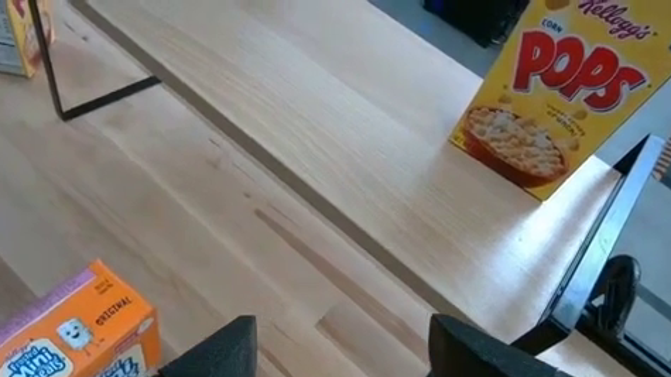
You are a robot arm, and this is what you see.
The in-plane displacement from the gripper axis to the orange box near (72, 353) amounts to 4.3 inches left and 2.0 inches down.
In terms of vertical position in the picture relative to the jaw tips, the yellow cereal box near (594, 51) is further up.
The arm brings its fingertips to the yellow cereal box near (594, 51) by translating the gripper 5.1 inches right, 2.8 inches up and 5.7 inches forward.
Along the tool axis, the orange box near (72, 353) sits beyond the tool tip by 2.7 inches.
